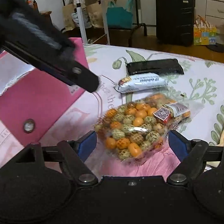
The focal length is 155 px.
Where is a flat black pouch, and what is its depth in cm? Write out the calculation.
Location: (155, 66)
Endpoints: (126, 67), (181, 66)
Span in the image = √((181 - 126)² + (67 - 66)²) = 55 px
Real span ≈ 12.5 cm
Distance = focal length · real span / span in the image = 155 · 12.5 / 55 = 35.2 cm
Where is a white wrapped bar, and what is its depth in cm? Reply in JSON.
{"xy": [142, 82], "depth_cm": 27.8}
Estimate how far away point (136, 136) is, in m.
0.190
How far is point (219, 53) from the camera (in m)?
1.323
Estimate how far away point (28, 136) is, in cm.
20.8
